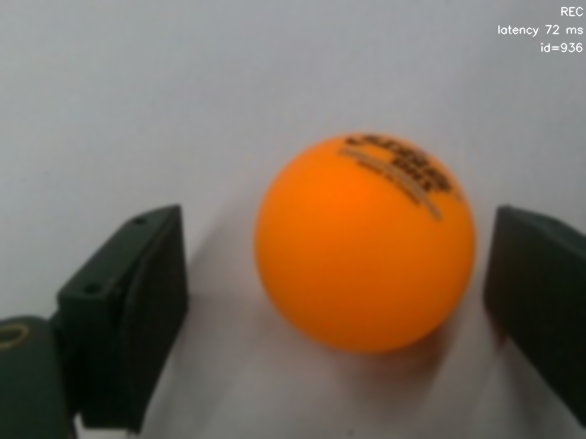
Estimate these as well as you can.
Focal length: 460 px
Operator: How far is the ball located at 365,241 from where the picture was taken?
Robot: The depth is 2.7 in.
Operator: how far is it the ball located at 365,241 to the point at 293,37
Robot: Roughly 3.8 in.
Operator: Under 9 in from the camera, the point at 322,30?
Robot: Yes.
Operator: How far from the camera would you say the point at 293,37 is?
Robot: Around 5.7 in.
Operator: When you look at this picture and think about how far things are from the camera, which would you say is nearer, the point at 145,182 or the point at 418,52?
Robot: I'd say the point at 145,182.
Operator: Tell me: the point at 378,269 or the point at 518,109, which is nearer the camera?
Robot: Looks like the point at 378,269.
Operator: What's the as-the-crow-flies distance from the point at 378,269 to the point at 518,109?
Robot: The distance is about 3.4 in.
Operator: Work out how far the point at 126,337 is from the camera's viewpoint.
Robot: That's 2.6 in.
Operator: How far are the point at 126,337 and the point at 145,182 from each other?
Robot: Best guess: 2.4 in.
